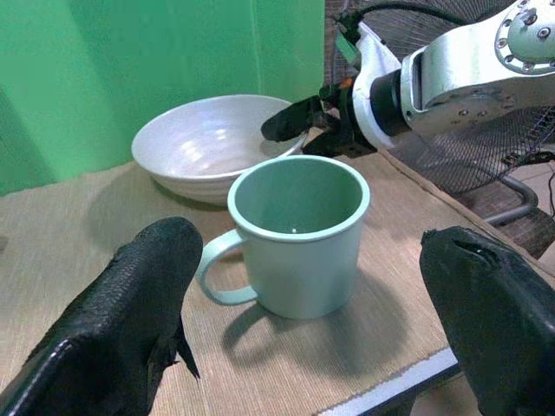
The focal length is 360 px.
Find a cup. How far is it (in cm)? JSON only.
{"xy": [297, 207], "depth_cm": 25.2}
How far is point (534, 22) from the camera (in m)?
0.19
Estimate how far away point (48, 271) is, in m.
0.29
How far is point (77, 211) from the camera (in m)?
0.36
